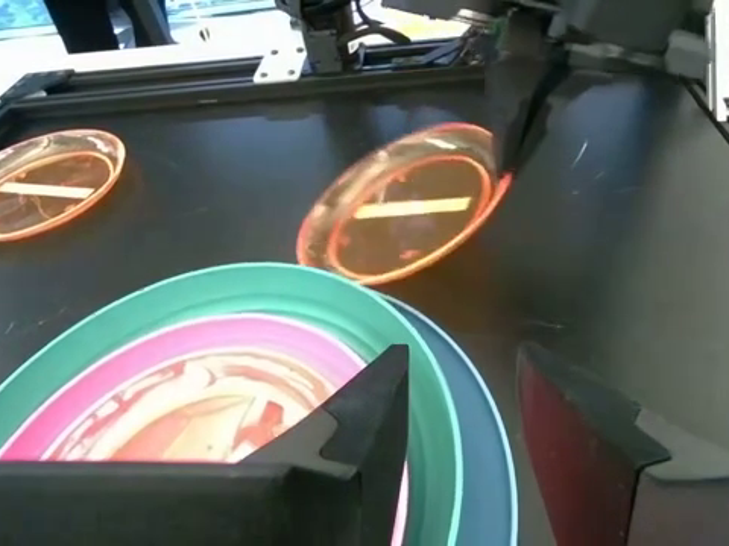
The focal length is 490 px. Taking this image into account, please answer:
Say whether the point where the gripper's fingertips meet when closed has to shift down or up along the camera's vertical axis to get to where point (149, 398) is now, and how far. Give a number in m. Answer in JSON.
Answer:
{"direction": "down", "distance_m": 0.044}

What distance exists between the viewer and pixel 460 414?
0.831 ft

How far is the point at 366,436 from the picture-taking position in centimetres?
6.4

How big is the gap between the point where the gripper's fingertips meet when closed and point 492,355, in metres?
0.195

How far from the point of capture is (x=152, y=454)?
247 millimetres

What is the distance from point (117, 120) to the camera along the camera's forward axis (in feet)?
1.881

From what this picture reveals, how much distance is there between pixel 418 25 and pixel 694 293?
0.462 m

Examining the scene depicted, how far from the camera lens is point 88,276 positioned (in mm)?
401

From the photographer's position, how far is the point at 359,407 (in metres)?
0.073

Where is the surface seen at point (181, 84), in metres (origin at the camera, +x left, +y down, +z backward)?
(0.207, -0.217, -0.587)

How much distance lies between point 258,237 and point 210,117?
21.8cm

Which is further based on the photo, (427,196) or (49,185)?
(49,185)

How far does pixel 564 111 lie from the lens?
458 millimetres

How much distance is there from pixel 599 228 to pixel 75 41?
2.870 m

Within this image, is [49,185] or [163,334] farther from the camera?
[49,185]

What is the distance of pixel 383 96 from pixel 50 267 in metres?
0.344

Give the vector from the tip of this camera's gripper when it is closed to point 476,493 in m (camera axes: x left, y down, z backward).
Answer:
(-0.030, 0.083, -0.115)

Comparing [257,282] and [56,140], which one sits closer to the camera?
[257,282]

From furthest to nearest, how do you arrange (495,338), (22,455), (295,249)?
(295,249)
(495,338)
(22,455)

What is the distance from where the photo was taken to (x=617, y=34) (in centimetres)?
23.2

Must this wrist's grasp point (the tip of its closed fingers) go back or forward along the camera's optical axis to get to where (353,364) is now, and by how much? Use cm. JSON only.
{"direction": "forward", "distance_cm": 13.8}

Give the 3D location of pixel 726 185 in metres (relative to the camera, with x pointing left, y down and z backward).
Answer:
(-0.285, -0.069, -0.357)

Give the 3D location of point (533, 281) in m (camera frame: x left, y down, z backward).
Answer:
(-0.116, 0.006, -0.325)

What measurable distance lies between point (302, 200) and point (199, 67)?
292mm

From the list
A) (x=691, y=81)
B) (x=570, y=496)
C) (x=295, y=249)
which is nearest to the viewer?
(x=570, y=496)

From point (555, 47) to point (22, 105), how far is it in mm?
609

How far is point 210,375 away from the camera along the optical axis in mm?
263
